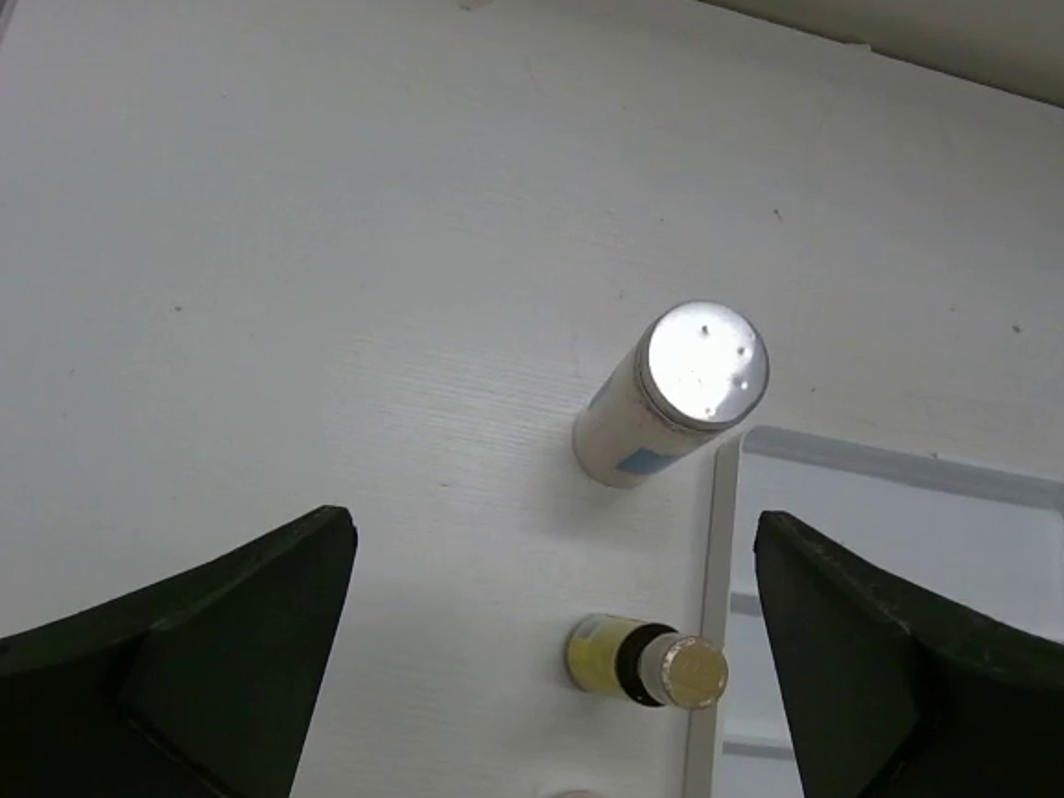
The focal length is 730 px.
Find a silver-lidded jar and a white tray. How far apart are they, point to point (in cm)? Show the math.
Silver-lidded jar: at (694, 376), depth ≈ 30.9 cm
White tray: at (1018, 546), depth ≈ 49.2 cm
Offset in the image plane ≈ 27.2 cm
Depth offset = 49.2 - 30.9 = 18.3 cm
Total distance = √(offset in the image plane² + depth offset²) = √(27.2² + 18.3²) = 32.8 cm
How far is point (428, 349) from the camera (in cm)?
44.0
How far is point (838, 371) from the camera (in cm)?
49.9
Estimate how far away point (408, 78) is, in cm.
48.0
